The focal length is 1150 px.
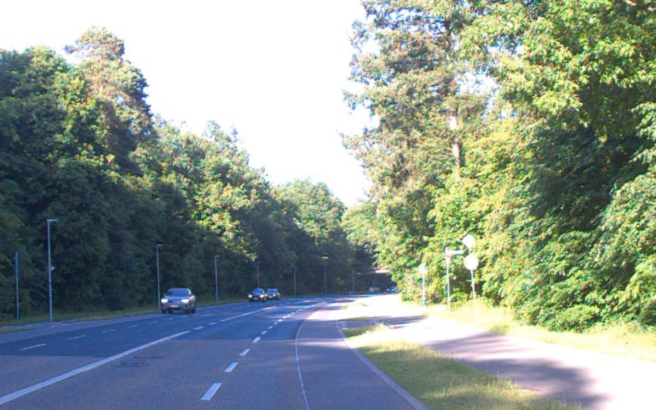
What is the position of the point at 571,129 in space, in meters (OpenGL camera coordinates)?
(6.31, 1.85, -30.16)

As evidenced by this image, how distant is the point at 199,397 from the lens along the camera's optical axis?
55.7ft

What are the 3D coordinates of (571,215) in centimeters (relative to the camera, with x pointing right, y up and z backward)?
(761, -33, -3631)

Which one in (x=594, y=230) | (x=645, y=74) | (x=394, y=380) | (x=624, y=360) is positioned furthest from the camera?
(x=594, y=230)

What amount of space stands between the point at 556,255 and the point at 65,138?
1621 inches

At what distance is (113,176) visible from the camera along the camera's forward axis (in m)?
72.4

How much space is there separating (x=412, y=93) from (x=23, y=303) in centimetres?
2636

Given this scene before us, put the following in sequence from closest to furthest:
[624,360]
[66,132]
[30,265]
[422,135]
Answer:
[624,360], [30,265], [66,132], [422,135]

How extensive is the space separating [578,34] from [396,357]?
26.6 ft

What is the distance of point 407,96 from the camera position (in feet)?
242

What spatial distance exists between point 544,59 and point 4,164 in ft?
155

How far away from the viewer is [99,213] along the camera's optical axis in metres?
71.4

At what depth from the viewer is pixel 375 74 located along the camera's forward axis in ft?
231

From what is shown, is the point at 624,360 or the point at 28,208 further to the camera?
the point at 28,208

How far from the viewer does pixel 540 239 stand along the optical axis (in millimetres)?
37366

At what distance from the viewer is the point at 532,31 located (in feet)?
82.6

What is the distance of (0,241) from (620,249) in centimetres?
4084

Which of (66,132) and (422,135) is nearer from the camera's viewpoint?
(66,132)

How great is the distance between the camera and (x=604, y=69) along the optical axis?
25340 mm

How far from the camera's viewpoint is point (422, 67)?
244 ft

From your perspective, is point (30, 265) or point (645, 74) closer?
point (645, 74)

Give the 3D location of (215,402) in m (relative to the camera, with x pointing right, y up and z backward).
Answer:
(-1.61, -2.70, -16.30)

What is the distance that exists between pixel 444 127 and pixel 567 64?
46.9 m
